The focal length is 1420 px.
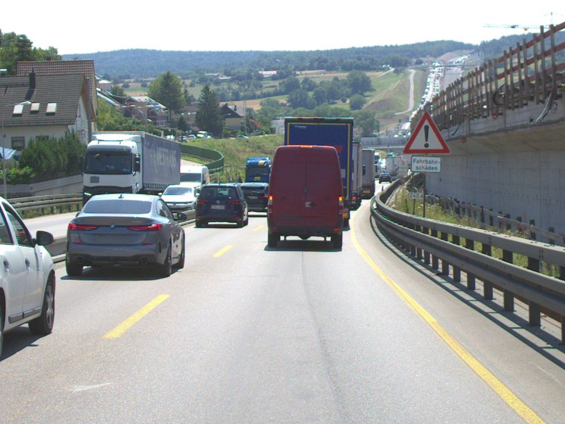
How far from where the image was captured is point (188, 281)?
2327cm

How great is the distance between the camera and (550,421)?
9.47 meters

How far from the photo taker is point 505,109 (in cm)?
4404

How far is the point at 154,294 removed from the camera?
20523 millimetres

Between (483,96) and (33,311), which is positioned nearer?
(33,311)

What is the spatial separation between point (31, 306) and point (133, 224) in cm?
1023

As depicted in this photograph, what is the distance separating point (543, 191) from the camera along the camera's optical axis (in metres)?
44.6

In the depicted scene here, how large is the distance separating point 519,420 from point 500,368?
9.90ft

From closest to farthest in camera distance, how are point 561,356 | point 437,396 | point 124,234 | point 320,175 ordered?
point 437,396 → point 561,356 → point 124,234 → point 320,175

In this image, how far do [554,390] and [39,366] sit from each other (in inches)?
174

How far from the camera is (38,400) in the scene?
1023 cm

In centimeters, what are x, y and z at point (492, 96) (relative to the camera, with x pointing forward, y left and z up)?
(4766, -705, 384)

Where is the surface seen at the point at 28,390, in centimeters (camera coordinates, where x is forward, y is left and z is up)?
(1077, 192, -135)

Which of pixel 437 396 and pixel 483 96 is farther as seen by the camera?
pixel 483 96

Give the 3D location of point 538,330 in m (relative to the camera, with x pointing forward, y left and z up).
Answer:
(15.76, -2.84, -1.31)

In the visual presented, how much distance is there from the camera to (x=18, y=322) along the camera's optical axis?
12.6 meters

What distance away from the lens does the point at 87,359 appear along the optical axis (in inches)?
506

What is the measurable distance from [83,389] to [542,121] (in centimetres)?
2850

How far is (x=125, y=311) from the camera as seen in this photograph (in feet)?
57.6

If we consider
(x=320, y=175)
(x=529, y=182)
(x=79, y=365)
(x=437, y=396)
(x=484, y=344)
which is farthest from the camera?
(x=529, y=182)

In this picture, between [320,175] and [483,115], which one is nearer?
[320,175]

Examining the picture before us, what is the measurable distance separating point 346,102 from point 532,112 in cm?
1426

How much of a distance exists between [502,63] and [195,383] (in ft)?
112
